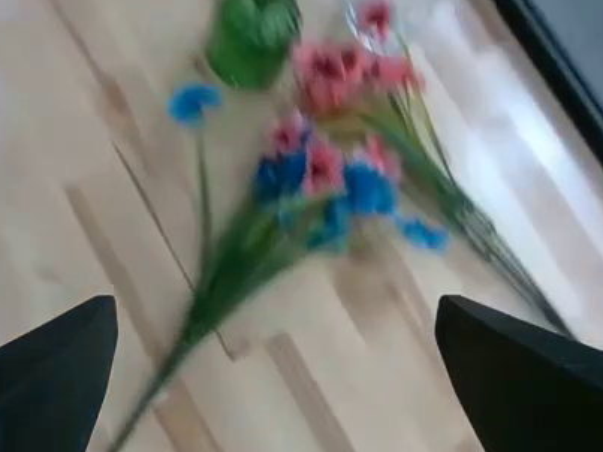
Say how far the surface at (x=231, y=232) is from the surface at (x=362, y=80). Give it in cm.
Roughly 14.1 cm.
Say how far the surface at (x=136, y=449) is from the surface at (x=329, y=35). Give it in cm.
Roughly 33.7 cm.
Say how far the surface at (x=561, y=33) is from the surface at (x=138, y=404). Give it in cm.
Roughly 46.1 cm.
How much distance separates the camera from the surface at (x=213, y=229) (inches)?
Roughly 13.1 in.
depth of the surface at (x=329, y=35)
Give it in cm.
Roughly 40.3 cm.
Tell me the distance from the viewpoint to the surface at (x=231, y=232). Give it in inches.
Roughly 13.0 in.
